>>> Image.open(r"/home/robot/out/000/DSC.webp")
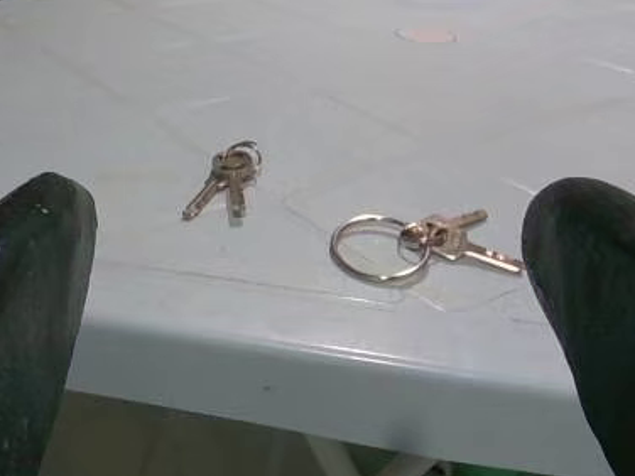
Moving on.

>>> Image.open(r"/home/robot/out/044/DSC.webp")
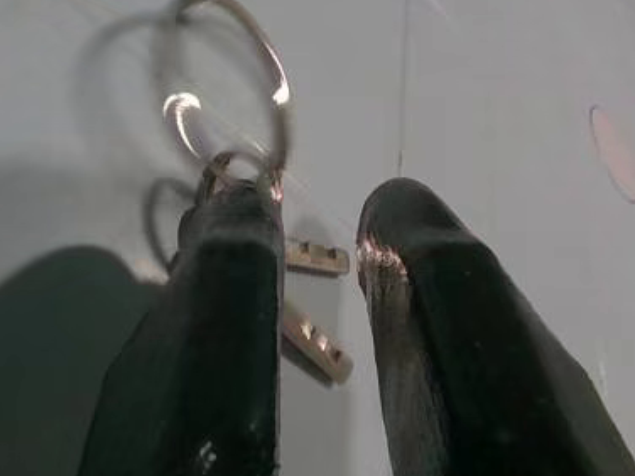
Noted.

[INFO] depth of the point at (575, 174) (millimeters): 283
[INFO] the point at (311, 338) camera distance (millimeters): 135
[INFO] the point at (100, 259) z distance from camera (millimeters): 112
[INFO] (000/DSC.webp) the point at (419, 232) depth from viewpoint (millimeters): 297
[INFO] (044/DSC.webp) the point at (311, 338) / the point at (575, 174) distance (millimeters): 186
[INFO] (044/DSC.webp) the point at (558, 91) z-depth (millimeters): 307
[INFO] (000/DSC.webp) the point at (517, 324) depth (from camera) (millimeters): 260
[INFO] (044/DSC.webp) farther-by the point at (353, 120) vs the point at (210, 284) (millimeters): 105
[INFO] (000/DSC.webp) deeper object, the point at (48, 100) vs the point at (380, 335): point at (48, 100)
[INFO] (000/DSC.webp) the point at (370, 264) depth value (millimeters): 283
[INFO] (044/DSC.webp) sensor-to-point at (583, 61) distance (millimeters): 354
